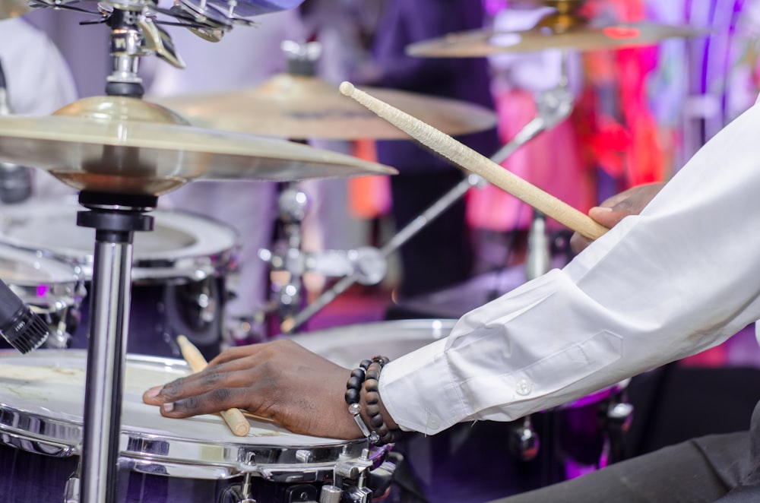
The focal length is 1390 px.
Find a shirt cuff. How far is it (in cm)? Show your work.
Pixel: (414, 383)
Edges: (412, 352), (432, 434)
Size in the image = sqrt((432 - 412)^2 + (434 - 352)^2) = 84 px
True size: about 8.3 cm
Depth = focal length * true size / size in the image = 1390 * 8.3 / 84 = 137.3 cm
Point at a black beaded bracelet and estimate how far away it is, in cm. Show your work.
Pixel: (372, 400)
Edges: (362, 362), (377, 444)
Size in the image = sqrt((377 - 362)^2 + (444 - 362)^2) = 83 px
True size: about 8.4 cm
Depth = focal length * true size / size in the image = 1390 * 8.4 / 83 = 140.7 cm
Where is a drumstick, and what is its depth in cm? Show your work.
Pixel: (479, 164)
Edges: (340, 84), (600, 235)
Size in the image = sqrt((600 - 340)^2 + (235 - 84)^2) = 301 px
True size: about 27.7 cm
Depth = focal length * true size / size in the image = 1390 * 27.7 / 301 = 127.9 cm
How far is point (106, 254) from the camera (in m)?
1.270
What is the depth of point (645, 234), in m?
1.285
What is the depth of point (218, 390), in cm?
138.8
